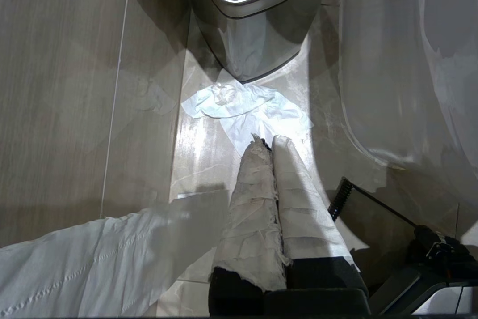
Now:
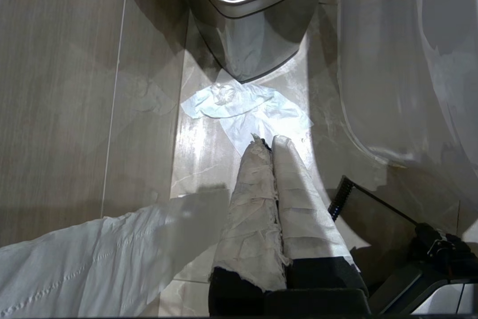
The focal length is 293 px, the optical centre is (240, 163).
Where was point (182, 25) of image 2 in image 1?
[184, 24]
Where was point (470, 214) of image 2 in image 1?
[469, 217]
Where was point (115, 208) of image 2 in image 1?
[114, 207]
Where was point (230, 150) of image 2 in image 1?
[230, 150]
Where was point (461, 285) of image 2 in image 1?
[460, 288]
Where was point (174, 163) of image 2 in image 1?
[173, 163]
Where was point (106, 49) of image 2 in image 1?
[107, 48]
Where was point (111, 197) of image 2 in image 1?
[111, 196]
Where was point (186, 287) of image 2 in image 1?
[185, 286]
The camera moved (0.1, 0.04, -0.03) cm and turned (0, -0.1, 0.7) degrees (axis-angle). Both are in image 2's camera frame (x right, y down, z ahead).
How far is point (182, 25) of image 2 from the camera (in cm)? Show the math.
In image 1: (184, 24)
Lens distortion: small
Corrected for the turn = (184, 24) rotated by (0, 0.1, -0.7) degrees = (183, 25)
Shift in x = 183 - 182 = 1 px, too small to triangulate
Depth: about 61.3 cm
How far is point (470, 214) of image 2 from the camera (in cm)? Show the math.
In image 1: (469, 217)
Lens distortion: small
Corrected for the turn = (469, 217) rotated by (0, 0.1, -0.7) degrees = (470, 214)
Shift in x = 470 - 470 = 0 px, too small to triangulate
Depth: about 63.0 cm
